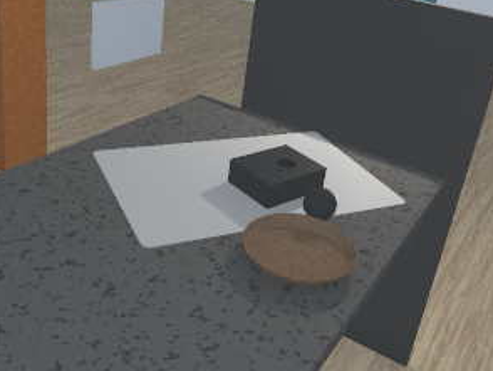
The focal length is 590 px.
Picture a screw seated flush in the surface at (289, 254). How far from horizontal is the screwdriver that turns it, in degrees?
90°
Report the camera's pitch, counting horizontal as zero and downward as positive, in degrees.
29°
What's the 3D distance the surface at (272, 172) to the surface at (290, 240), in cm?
15 cm
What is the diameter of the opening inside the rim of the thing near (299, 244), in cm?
17 cm
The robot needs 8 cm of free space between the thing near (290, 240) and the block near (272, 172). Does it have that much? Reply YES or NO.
NO
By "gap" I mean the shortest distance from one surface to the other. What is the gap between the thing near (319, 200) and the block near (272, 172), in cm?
4 cm
